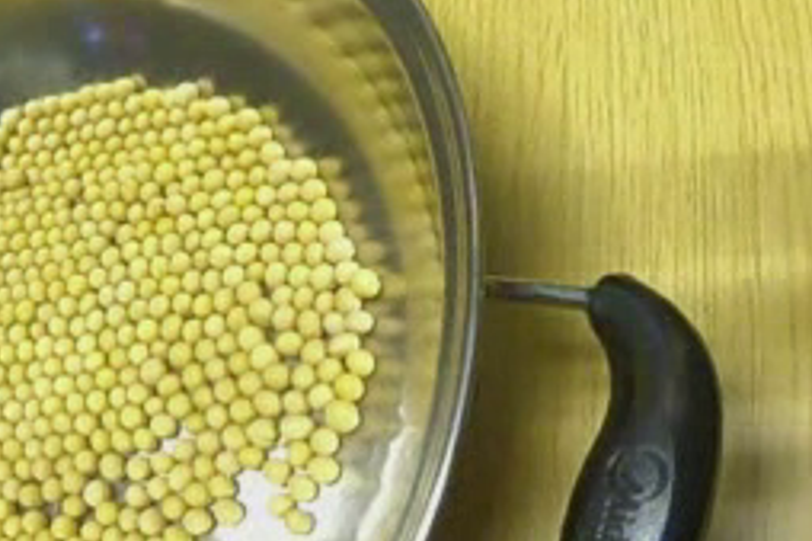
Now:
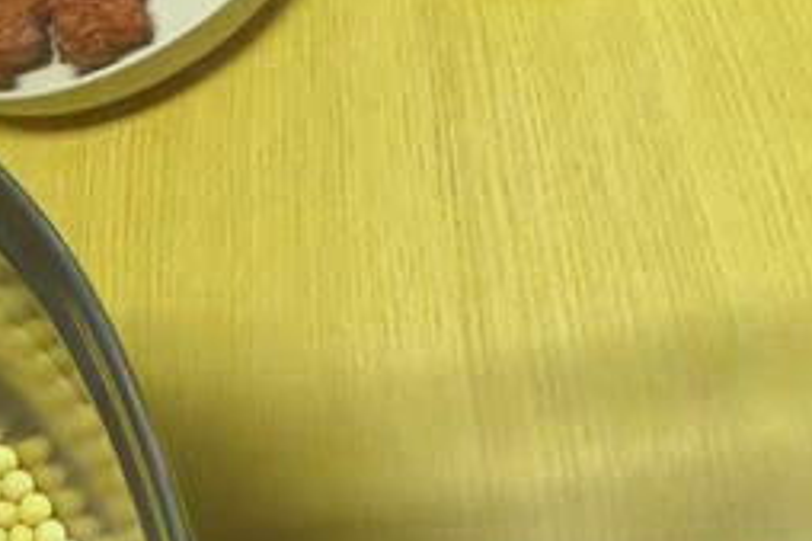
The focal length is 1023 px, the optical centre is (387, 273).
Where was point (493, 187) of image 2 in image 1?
hidden
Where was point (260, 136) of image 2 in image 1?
out of view
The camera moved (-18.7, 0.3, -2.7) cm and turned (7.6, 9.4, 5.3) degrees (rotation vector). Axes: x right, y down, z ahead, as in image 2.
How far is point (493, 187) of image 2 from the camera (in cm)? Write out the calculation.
Match in image 1: hidden, so can't triangulate
Depth ≈ 33.0 cm
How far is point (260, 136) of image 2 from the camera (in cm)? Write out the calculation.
Match in image 1: out of view, so can't triangulate
Depth ≈ 36.6 cm
